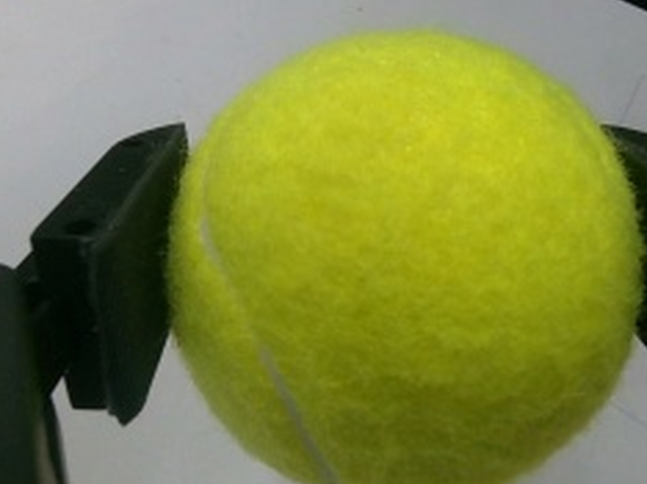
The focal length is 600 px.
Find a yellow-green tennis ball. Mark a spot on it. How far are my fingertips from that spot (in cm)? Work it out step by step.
Where the fingertips would meet: at (377, 192), depth: about 10.8 cm
Yellow-green tennis ball: at (405, 253), depth: about 7.2 cm
Forward = object depth - fingertip depth = 7.2 - 10.8 = -3.6 cm
Right of the fingertips: about 0.2 cm
Down from the fingertips: about 0.9 cm
Total distance = sqrt(forward^2 + right^2 + down^2) = sqrt((-3.6)^2 + 0.2^2 + 0.9^2) = 3.7 cm
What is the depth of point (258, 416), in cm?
8.1
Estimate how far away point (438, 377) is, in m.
0.073
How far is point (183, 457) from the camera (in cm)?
19.1
